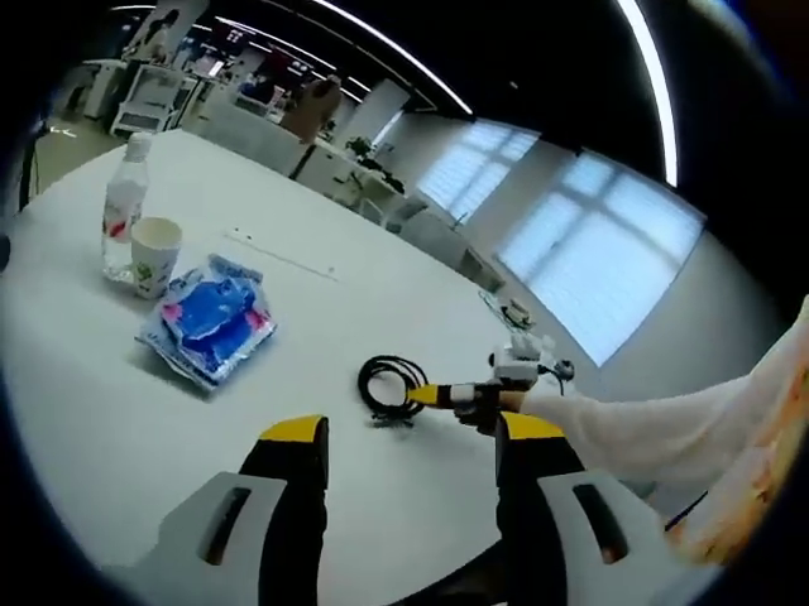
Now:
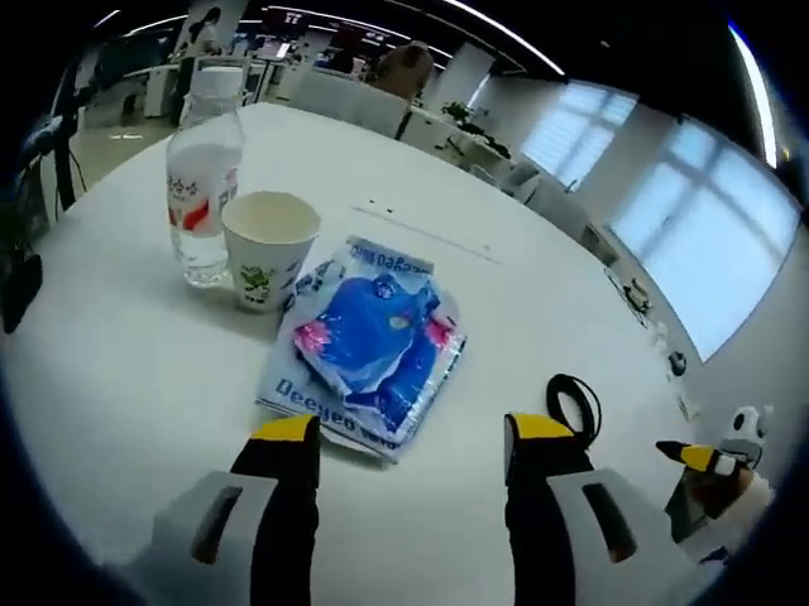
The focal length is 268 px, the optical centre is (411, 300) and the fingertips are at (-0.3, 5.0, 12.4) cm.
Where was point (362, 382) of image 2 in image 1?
[192, 334]
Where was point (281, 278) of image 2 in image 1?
[158, 273]
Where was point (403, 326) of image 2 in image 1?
[227, 309]
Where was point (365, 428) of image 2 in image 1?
[197, 367]
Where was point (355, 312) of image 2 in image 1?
[200, 300]
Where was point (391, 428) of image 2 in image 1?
[211, 370]
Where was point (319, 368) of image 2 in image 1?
[172, 328]
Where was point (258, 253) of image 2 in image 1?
[147, 254]
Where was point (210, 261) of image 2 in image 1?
[122, 263]
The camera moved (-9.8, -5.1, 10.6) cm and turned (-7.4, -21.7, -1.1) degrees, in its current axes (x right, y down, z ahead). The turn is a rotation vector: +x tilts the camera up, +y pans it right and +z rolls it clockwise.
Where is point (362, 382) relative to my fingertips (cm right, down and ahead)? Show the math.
In image 1: (192, 334)
Lens distortion: too large to triangulate
Depth ≈ 16.6 cm
Right of the camera ≈ -3.2 cm
Down from the camera ≈ 5.3 cm
Offset = (right, down, depth) - fingertips = (-3.2, 5.3, 16.6) - (-0.3, 5.0, 12.4) = (-2.9, 0.3, 4.2) cm
Between the fingers? no
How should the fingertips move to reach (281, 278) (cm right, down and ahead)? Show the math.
In image 1: (158, 273)
Lens distortion: too large to triangulate
Depth ≈ 17.5 cm
Right of the camera ≈ -9.4 cm
Down from the camera ≈ -1.6 cm
Offset = (right, down, depth) - fingertips = (-9.4, -1.6, 17.5) - (-0.3, 5.0, 12.4) = (-9.1, -6.6, 5.1) cm
Between the fingers? no
